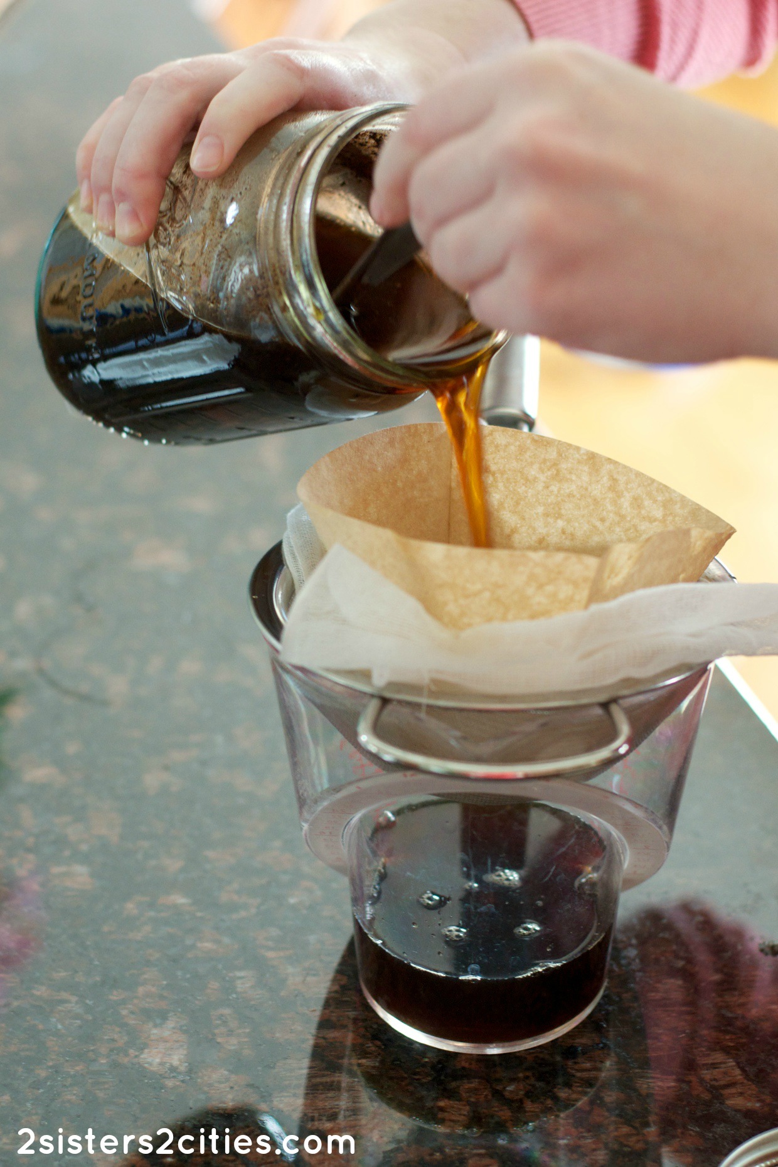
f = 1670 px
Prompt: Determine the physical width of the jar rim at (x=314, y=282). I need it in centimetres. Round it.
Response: 8 centimetres

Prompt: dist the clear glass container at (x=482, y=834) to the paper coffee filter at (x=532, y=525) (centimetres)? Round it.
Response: 10 centimetres

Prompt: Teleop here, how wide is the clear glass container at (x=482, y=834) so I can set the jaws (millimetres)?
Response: 146 millimetres

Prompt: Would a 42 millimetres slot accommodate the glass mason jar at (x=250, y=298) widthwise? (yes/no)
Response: No

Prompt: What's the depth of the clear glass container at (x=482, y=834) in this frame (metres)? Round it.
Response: 0.54 metres

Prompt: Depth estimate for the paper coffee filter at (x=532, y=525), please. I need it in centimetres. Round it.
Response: 55 centimetres

